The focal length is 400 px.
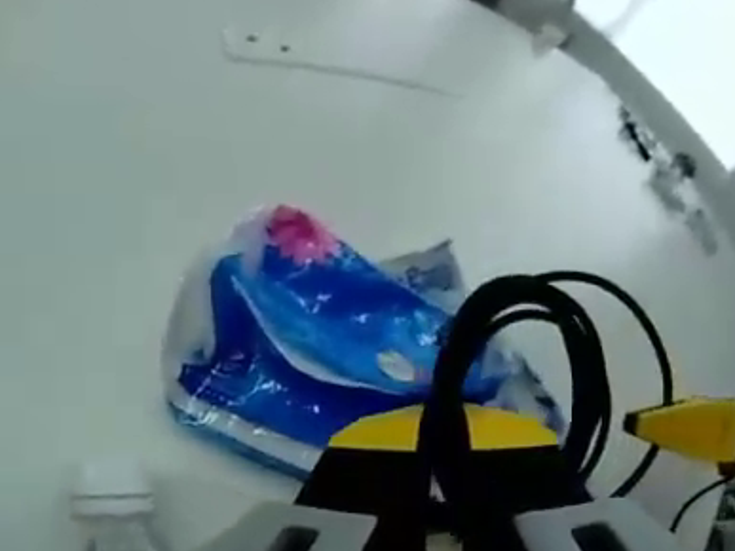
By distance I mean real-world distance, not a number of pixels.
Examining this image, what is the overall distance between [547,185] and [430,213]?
21.5 cm

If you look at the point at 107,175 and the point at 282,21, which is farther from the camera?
the point at 282,21

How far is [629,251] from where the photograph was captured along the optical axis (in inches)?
17.45

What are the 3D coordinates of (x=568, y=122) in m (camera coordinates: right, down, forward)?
(0.373, -0.285, 0.647)

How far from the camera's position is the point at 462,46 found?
0.590 metres

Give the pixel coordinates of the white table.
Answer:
(48,130)

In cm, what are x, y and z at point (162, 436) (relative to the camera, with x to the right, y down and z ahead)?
(-8.3, 6.5, 13.7)

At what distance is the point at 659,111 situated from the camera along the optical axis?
5.704ft

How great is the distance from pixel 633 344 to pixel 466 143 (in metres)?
0.263

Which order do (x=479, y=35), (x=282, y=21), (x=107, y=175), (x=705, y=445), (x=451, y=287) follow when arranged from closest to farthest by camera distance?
(x=705, y=445) → (x=107, y=175) → (x=451, y=287) → (x=282, y=21) → (x=479, y=35)

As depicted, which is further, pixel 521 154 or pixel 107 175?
pixel 521 154

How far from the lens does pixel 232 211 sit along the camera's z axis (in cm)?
21.0

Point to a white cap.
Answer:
[114,489]

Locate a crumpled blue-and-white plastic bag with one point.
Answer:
[295, 337]

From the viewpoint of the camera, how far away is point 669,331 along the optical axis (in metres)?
0.381

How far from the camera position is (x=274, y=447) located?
0.145 metres

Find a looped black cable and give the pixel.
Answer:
[532, 322]

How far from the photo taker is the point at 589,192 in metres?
0.482

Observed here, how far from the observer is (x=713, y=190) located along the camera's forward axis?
1.595 metres

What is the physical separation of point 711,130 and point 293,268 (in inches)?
97.45

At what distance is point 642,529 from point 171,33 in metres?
0.390

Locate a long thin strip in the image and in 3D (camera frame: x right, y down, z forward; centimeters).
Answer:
(333,63), at (-3.8, -20.0, 34.8)
